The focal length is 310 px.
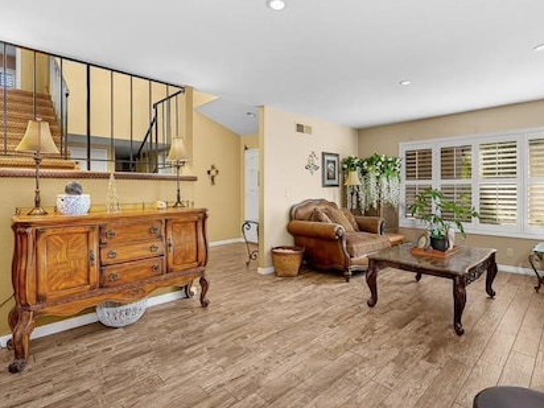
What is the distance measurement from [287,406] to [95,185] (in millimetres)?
2574

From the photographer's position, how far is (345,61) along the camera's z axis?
2.98 metres

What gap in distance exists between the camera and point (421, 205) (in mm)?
3396

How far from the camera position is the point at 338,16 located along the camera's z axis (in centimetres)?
217

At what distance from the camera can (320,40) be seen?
2543 mm

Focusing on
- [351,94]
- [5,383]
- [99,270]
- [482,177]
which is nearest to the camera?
[5,383]

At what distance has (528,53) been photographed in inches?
106

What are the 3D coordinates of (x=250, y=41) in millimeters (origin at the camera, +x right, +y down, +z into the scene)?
(-179, -1397, 2586)

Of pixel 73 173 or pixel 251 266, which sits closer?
pixel 73 173

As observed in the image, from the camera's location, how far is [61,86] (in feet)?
15.7

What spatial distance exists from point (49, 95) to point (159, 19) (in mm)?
4479

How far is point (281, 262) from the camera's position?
14.5ft

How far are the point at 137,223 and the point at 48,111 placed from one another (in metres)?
3.76

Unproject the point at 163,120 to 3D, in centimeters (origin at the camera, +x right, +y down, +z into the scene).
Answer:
(-183, -143, 530)

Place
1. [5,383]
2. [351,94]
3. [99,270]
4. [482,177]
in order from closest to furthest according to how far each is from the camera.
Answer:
1. [5,383]
2. [99,270]
3. [351,94]
4. [482,177]

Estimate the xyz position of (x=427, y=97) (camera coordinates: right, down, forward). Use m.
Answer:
(2.12, -1.47, 4.06)

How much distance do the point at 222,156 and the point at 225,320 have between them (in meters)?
4.62

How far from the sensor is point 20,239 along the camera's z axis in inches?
91.2

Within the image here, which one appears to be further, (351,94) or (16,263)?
(351,94)

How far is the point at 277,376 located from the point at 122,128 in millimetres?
5114

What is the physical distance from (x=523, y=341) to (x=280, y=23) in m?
3.16

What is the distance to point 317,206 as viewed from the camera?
5.16m
